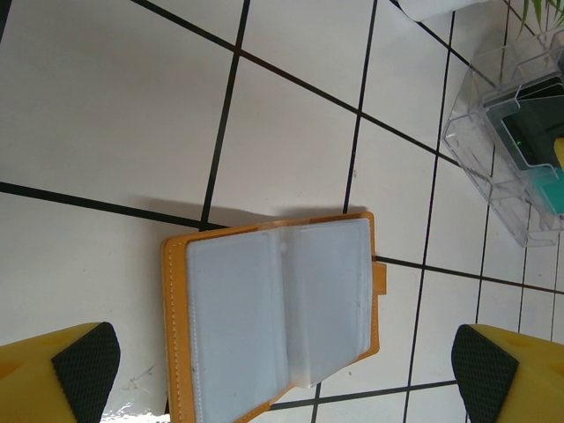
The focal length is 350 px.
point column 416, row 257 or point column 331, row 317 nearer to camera point column 331, row 317
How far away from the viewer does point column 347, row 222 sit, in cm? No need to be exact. 23
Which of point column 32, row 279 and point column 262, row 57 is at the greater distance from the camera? point column 262, row 57
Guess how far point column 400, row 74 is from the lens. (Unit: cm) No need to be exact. 28
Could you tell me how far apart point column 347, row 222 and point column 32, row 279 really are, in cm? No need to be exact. 17
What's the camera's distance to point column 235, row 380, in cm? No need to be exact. 18
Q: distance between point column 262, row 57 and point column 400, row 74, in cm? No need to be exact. 13
